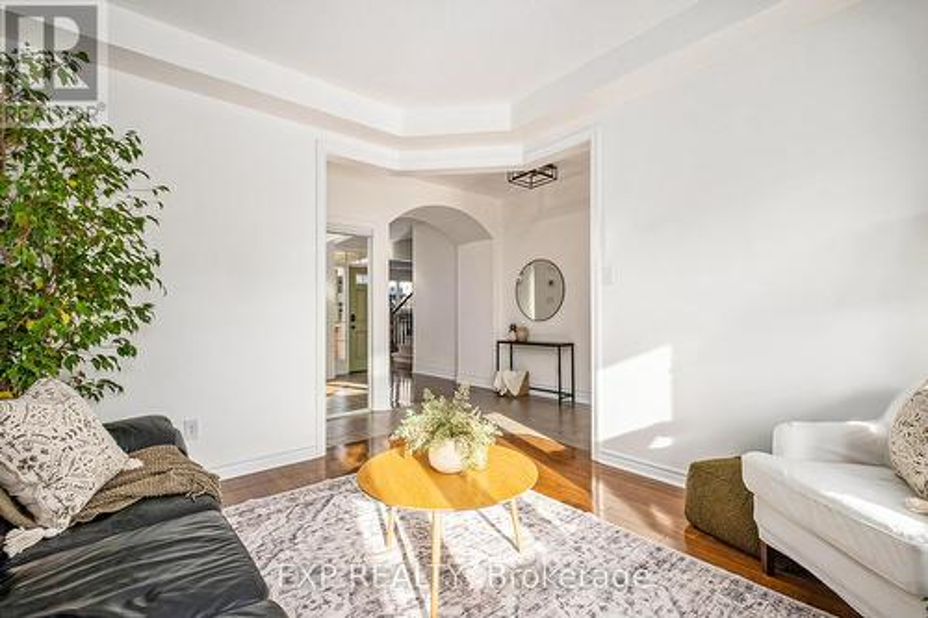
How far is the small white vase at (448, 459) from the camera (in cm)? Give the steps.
Opposite edges: (427, 457), (463, 457)
True span ≈ 16.1 cm
Apparent span = 463 - 427 = 36 px
Focal length ≈ 420 px
Distance = focal length × true span / apparent span = 420 × 16.1 / 36 = 187.8 cm
